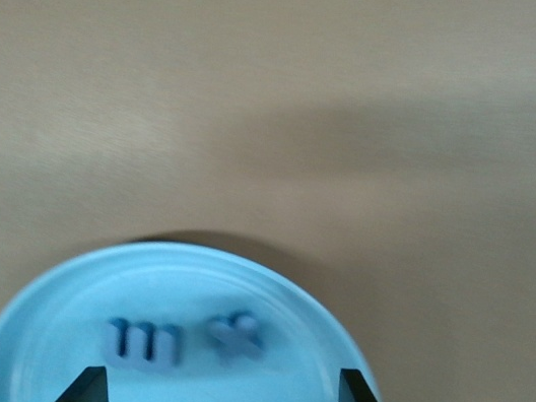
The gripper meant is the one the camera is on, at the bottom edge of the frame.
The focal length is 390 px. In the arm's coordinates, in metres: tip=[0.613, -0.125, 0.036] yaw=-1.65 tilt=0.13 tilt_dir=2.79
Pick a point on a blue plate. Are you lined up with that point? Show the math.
Blue plate: at (31, 329)
Where the gripper would land: (229, 352)
Error right in the image ≈ -0.098 m
Error up in the image ≈ 0.014 m
Image right, in the arm's axes = (cos(yaw), sin(yaw)) = (cos(-1.65), sin(-1.65)) = (-0.079, -0.997)
Image up, in the arm's axes = (-sin(yaw), cos(yaw)) = (0.997, -0.079)
Move = error right · image right + error up · image up = -0.098 · (-0.079, -0.997) + 0.014 · (0.997, -0.079) = (0.022, 0.097) m
Target = tip + move = (0.613, -0.125) + (0.022, 0.097) = (0.635, -0.028) m
Distance to move = √(0.022² + 0.097²) = 0.099 m
Lined up (within 0.02 m)? 0.099 ≥ 0.02, so no
